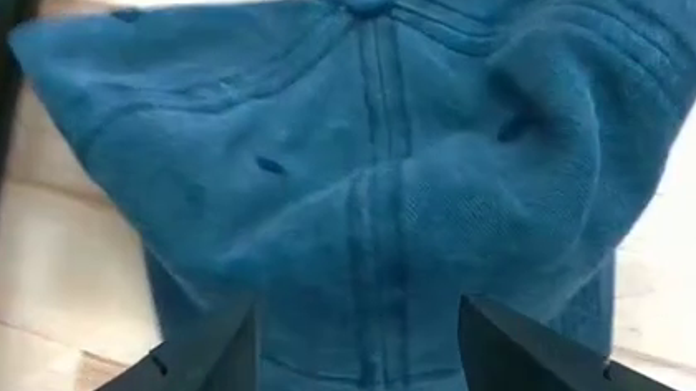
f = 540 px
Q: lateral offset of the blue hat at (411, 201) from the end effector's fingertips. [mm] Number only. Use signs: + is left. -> -13
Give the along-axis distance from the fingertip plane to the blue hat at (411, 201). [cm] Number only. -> 3
